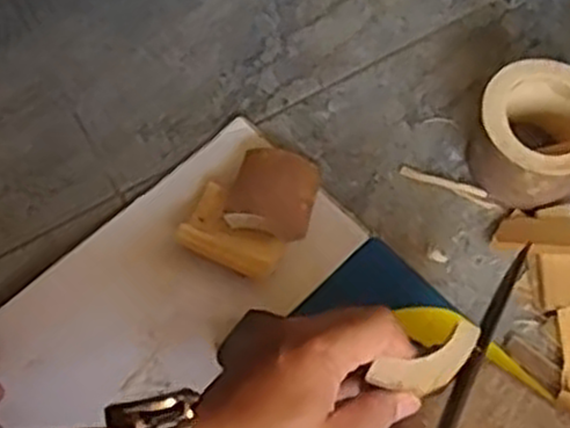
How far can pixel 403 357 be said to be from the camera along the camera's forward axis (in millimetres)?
456

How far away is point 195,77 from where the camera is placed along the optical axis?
68.8 cm

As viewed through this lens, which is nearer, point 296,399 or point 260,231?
point 296,399

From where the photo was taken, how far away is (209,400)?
442 mm

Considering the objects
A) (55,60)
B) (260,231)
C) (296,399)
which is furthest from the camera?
(55,60)

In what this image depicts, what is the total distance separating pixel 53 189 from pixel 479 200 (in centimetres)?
32.6

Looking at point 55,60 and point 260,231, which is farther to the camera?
point 55,60

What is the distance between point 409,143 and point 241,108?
0.453 feet

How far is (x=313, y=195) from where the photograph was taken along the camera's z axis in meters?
0.612

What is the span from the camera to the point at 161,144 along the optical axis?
26.02 inches

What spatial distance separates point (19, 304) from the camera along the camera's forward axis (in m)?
0.603

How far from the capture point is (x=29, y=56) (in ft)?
2.311

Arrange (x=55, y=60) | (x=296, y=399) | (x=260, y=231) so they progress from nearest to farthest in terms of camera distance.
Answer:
1. (x=296, y=399)
2. (x=260, y=231)
3. (x=55, y=60)

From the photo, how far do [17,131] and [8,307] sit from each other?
0.501ft

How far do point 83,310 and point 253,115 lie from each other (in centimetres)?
20.0

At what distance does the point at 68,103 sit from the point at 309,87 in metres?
0.197

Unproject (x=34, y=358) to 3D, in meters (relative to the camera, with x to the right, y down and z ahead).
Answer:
(-0.172, 0.098, 0.590)

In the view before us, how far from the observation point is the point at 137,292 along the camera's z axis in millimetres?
603

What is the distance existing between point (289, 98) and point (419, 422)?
0.903ft

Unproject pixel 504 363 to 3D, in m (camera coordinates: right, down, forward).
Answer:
(0.145, 0.098, 0.560)

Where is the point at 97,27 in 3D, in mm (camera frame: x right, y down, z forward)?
(-159, -160, 708)

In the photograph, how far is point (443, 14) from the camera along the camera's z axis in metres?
0.707
